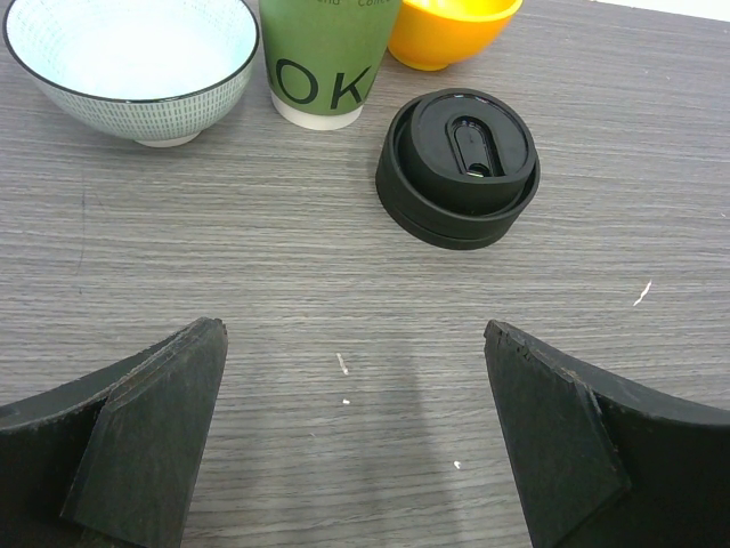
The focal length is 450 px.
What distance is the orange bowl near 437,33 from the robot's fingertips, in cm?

Around 22 centimeters to the orange bowl near 437,33.

